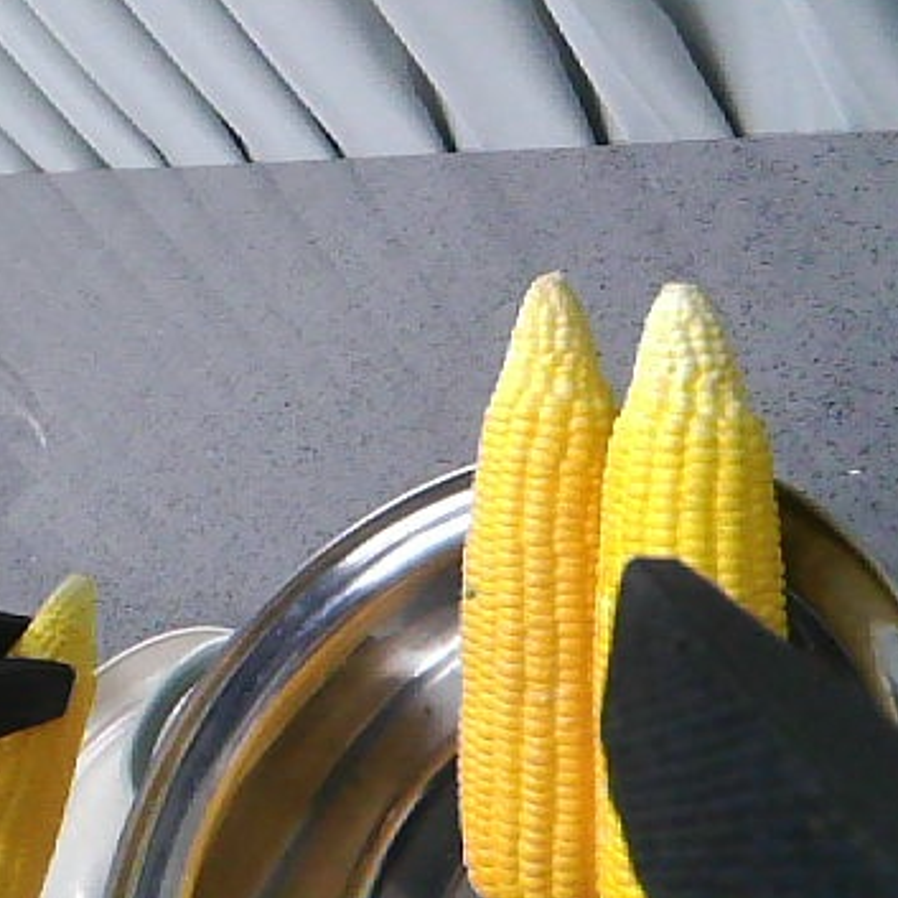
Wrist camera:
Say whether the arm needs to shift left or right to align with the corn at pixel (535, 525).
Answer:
right
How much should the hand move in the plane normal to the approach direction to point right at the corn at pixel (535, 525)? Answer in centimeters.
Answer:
6.3 cm to the right / 10.0 cm down
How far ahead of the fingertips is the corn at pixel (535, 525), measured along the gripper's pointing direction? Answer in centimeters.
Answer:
19.9 cm
